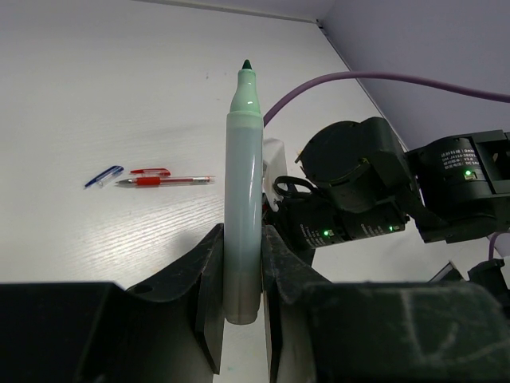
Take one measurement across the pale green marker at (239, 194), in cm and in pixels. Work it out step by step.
Physical span ≈ 1.4 cm
Edges: (225, 194), (261, 195)
Span in pixels = √((261 - 225)² + (195 - 194)²) = 36 px
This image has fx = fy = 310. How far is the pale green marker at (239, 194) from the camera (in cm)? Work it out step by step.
Depth = focal length · physical span / span in pixels = 310 · 1.4 / 36 = 12.1 cm
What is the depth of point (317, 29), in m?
0.87
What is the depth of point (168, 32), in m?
0.57
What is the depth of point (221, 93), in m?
0.56
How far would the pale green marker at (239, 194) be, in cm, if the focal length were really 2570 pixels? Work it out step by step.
Depth = focal length · physical span / span in pixels = 2570 · 1.4 / 36 = 99.9 cm
